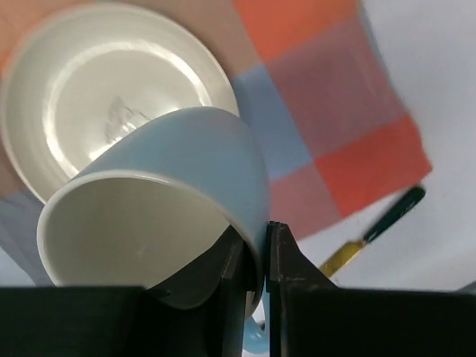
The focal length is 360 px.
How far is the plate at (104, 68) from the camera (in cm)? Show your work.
Actual size ≈ 18.2 cm
Edges: (0, 130), (198, 41)
Size in the image = √((198 − 0)² + (130 − 41)²) = 217 px
Distance from the camera = focal length × actual size / size in the image = 360 × 18.2 / 217 = 30.2 cm
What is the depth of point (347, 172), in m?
0.354
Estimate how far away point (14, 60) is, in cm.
28.1
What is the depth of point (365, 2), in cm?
31.6
